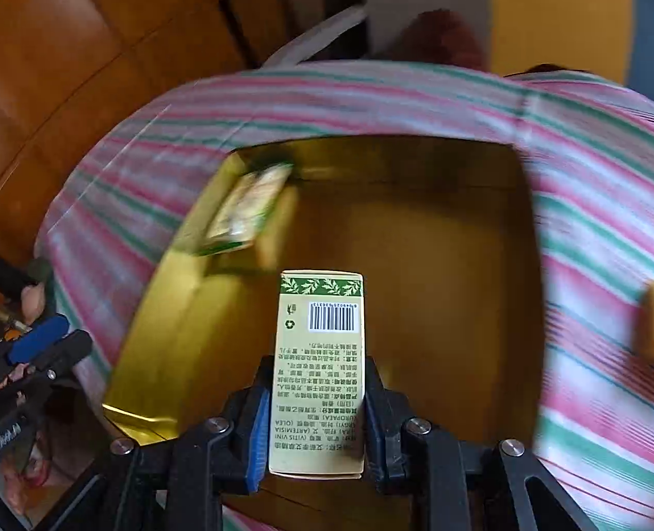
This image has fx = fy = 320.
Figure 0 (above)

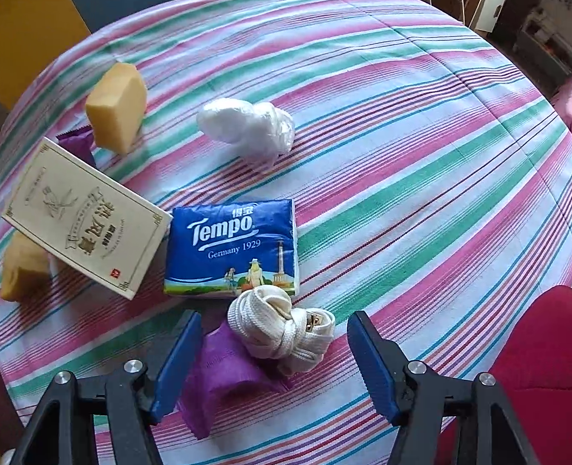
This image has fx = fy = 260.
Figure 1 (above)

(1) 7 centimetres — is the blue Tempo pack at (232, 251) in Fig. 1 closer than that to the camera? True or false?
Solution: False
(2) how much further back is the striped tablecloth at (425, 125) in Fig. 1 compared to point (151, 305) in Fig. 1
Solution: 3.7 centimetres
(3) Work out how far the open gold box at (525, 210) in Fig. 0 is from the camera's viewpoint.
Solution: 20.5 centimetres
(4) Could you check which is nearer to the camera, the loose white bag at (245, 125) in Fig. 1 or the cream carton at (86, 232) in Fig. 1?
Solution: The cream carton
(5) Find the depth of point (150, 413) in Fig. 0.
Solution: 22.0 centimetres
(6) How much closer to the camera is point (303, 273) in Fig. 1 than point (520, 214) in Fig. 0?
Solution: 6.3 centimetres
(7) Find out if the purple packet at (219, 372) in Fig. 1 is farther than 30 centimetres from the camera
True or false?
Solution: False
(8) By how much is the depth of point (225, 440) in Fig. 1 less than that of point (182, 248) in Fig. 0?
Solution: 14.3 centimetres
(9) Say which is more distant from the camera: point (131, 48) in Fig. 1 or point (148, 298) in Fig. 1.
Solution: Point (131, 48) in Fig. 1
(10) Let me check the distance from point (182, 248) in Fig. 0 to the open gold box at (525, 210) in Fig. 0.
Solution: 28.7 centimetres
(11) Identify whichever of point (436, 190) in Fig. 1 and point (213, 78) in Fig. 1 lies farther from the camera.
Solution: Point (213, 78) in Fig. 1
